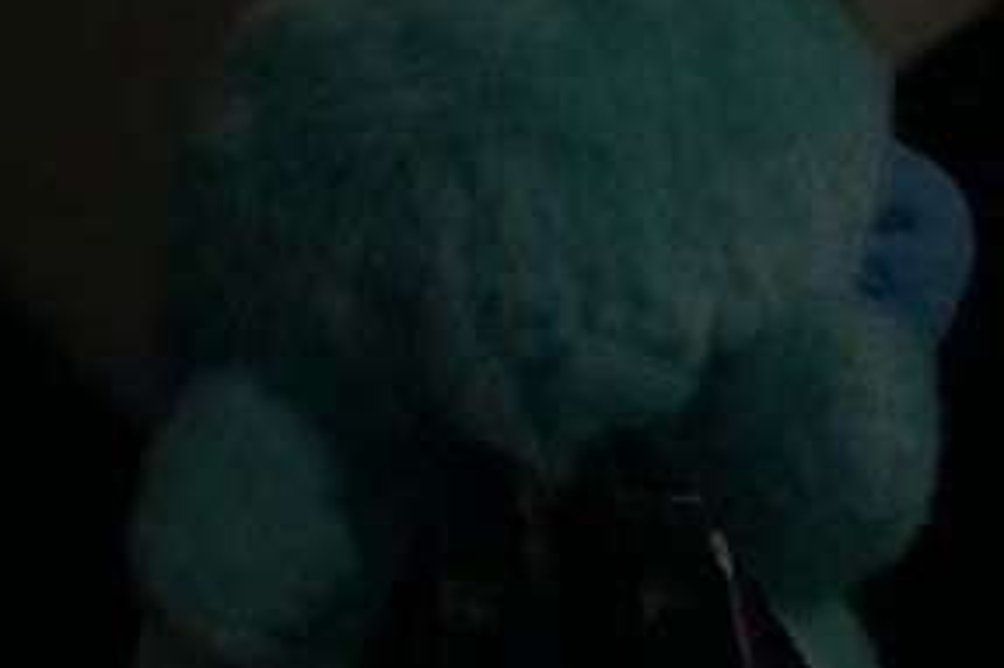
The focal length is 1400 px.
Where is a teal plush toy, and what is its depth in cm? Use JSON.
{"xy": [543, 180], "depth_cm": 10.7}
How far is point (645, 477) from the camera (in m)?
0.10
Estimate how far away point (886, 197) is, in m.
0.12
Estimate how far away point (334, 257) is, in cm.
11.4
